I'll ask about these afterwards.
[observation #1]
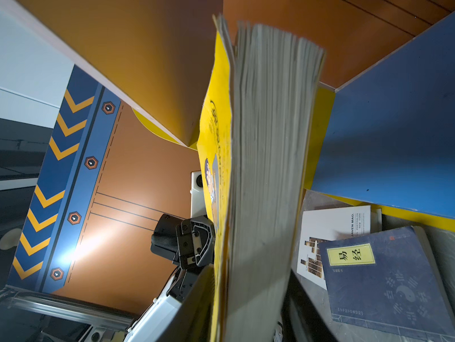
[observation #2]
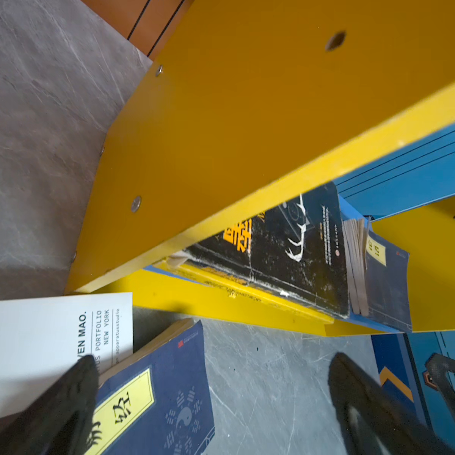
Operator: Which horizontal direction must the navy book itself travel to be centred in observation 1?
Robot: left
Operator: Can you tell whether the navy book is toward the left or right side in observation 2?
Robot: left
